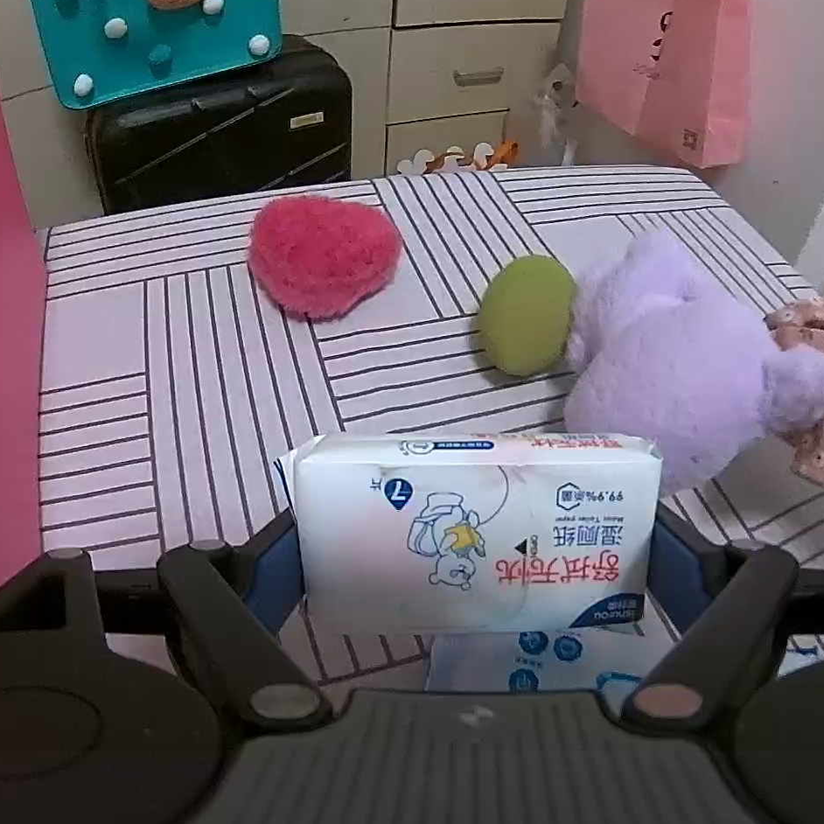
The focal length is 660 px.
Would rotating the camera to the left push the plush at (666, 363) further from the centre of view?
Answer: yes
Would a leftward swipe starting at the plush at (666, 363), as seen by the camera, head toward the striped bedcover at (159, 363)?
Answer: yes
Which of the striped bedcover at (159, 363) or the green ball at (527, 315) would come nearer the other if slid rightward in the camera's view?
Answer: the striped bedcover
